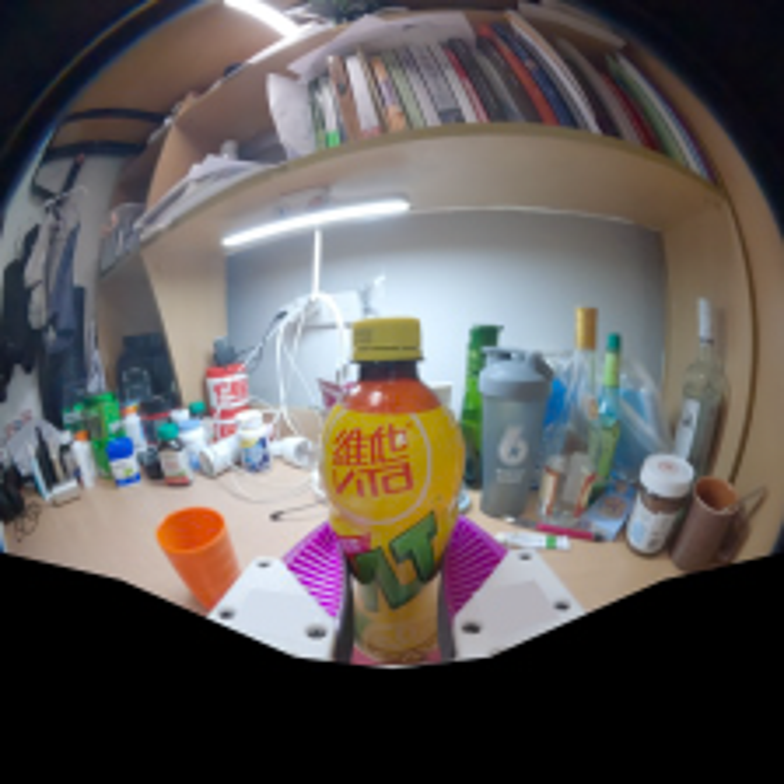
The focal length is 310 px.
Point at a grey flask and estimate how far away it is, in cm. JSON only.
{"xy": [516, 428], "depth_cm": 32.8}
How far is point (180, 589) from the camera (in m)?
0.200
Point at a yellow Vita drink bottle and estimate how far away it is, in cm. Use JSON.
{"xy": [390, 474], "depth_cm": 9.2}
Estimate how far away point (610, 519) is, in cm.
28.5
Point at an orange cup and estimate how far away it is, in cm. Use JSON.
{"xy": [197, 554], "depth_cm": 16.9}
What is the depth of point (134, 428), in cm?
46.9
